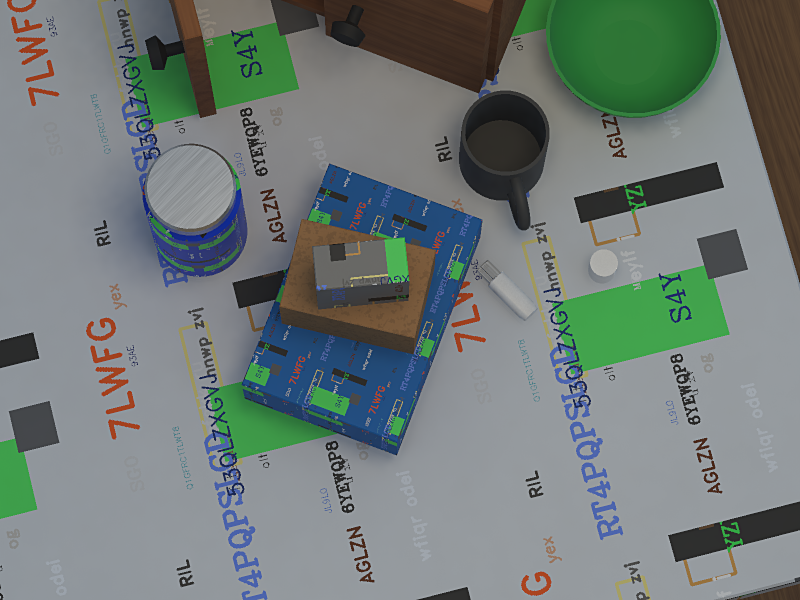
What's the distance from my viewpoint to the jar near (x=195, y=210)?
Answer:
About 2.31 metres.
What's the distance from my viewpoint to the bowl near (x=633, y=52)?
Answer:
About 2.49 metres.
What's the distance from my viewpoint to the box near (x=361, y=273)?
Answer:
About 2.26 metres.
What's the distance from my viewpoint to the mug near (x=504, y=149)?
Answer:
About 2.47 metres.
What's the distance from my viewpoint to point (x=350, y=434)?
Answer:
About 2.40 metres.
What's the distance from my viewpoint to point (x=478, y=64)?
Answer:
About 2.41 metres.
